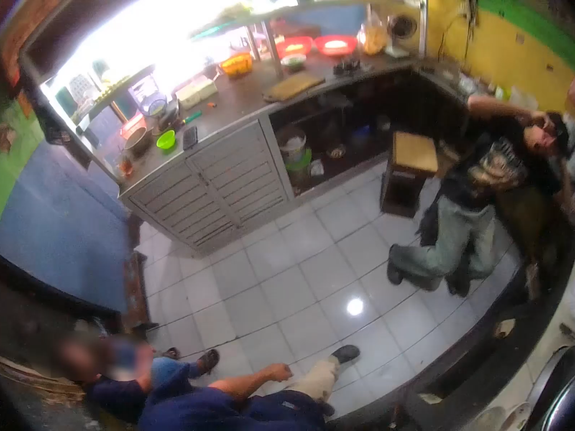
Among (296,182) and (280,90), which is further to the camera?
(296,182)

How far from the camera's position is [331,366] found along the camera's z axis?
0.829 metres

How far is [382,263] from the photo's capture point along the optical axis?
140.5 centimetres

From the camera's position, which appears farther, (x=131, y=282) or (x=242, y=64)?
(x=131, y=282)

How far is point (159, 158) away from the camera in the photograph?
1.001 meters

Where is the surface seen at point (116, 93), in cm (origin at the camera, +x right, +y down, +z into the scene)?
(-103.9, -72.2, 87.0)

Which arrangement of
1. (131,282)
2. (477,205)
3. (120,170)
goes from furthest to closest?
(131,282), (120,170), (477,205)

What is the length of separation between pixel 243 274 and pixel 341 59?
161.6 cm

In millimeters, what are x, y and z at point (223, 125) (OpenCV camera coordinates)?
(-307, -430, 963)

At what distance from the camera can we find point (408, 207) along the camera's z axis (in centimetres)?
142.9

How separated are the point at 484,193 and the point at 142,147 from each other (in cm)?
184.9

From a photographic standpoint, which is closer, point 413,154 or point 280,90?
point 280,90

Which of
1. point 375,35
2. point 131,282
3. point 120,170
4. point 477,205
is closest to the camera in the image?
point 477,205

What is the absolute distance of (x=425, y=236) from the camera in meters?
1.423

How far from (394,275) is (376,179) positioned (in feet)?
2.548

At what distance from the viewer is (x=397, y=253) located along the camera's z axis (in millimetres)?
1293

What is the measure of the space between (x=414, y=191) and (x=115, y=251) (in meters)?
2.486

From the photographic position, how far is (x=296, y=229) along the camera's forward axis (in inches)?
64.84

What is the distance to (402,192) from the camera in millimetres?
1371

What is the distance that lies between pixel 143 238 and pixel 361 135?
2366 millimetres

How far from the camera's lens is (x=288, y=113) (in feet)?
5.066

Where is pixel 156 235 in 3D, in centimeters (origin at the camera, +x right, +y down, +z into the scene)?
(-134.9, 21.3, 198.1)

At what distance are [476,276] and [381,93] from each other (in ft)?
5.194
